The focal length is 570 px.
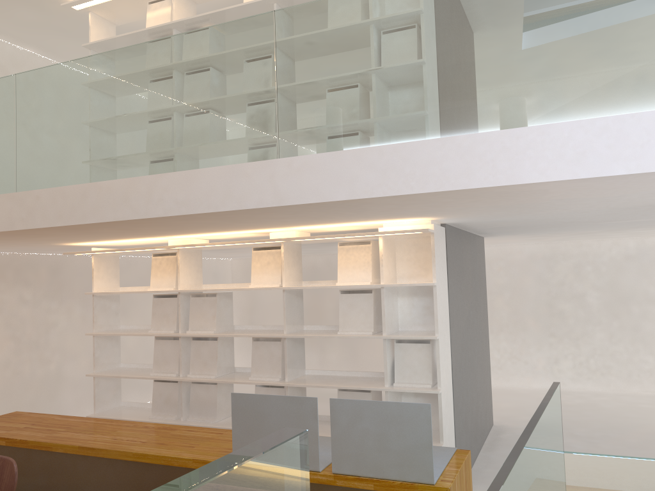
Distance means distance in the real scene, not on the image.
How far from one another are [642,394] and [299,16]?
6.07 meters

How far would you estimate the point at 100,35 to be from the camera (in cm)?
489

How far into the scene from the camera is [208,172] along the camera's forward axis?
2.79 metres

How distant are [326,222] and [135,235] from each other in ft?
4.67

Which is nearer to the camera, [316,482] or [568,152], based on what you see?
[568,152]

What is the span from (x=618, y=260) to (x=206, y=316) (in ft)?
16.8

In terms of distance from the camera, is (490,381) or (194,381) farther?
(490,381)

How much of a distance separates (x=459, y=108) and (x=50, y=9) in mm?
4145

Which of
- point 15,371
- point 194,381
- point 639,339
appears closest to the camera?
point 194,381

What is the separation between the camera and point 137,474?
2.97 metres

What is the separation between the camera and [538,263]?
7189 millimetres

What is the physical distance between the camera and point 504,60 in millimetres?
2357

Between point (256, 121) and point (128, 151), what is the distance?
2.69ft

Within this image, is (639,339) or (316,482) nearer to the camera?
(316,482)

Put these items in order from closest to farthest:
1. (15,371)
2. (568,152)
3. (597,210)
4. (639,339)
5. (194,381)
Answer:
(568,152) < (597,210) < (194,381) < (15,371) < (639,339)

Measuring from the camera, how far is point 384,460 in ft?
7.99

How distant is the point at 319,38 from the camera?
106 inches

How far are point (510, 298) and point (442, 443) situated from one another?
13.8 feet

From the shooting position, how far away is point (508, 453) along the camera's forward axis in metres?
4.62

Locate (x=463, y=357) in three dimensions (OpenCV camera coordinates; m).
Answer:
(1.01, 0.83, 4.23)

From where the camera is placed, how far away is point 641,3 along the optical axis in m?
2.16

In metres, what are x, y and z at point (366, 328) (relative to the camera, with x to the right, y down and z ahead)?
(0.26, 0.55, 3.76)

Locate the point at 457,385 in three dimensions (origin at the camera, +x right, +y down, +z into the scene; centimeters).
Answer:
(90, 97, 395)
